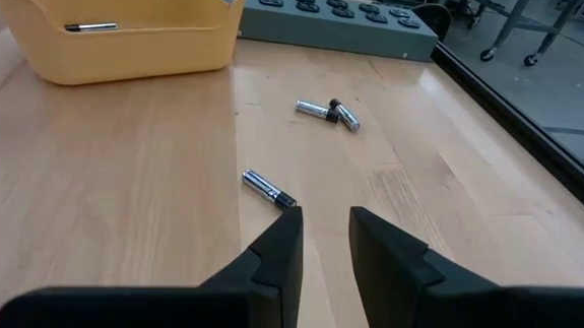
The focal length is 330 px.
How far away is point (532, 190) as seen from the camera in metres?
0.290

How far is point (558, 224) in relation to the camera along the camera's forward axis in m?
0.259

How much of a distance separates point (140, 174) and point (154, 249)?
0.207 ft

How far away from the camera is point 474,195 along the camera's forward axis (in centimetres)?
27.0

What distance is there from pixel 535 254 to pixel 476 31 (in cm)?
435.8

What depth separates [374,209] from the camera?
0.780 ft

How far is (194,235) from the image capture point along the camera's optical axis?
196 mm

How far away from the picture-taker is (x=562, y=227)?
0.257 meters

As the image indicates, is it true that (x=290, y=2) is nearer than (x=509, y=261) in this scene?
No

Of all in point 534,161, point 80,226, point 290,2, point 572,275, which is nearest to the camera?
point 80,226

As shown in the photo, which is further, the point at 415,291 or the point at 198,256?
the point at 198,256

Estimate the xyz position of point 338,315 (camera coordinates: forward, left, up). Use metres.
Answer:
(0.173, -0.025, -0.080)

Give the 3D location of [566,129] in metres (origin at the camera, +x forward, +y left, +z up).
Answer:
(2.320, -1.958, 0.247)

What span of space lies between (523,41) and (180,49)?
4641mm

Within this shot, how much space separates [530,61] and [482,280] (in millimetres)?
4119

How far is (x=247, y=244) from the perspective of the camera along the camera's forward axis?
19.7cm

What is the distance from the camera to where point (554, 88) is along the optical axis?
2893 millimetres
